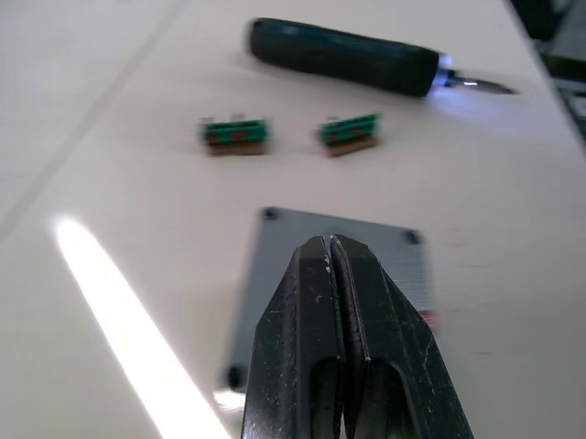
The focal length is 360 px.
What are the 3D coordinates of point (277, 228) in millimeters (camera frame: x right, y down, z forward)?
(-6, 4, 156)

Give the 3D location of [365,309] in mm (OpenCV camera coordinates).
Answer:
(13, 16, 64)

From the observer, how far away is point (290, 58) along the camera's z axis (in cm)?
30.5

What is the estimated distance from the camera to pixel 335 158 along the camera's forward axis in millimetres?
264

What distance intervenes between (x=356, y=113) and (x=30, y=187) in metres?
0.241

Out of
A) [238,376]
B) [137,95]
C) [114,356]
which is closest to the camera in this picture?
[238,376]

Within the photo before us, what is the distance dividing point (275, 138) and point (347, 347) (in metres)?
0.227

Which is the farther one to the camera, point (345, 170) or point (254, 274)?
point (345, 170)

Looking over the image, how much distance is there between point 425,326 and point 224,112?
256 millimetres

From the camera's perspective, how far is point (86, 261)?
19.6 centimetres

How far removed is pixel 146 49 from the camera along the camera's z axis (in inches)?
13.05

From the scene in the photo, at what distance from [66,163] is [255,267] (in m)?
0.177

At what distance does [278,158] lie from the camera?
26.0 centimetres

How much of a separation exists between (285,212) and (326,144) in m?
0.122

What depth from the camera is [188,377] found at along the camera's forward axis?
0.164 meters

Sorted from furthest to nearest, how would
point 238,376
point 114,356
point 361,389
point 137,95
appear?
1. point 137,95
2. point 114,356
3. point 238,376
4. point 361,389

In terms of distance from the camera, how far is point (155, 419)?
0.498ft

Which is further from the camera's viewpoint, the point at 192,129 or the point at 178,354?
the point at 192,129

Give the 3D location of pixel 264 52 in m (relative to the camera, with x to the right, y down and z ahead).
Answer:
(-0.024, -0.144, 0.311)

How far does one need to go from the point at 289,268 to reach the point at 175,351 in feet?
0.399

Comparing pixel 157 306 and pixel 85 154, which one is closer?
pixel 157 306

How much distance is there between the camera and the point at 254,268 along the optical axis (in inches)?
5.59

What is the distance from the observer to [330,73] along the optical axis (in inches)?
12.28
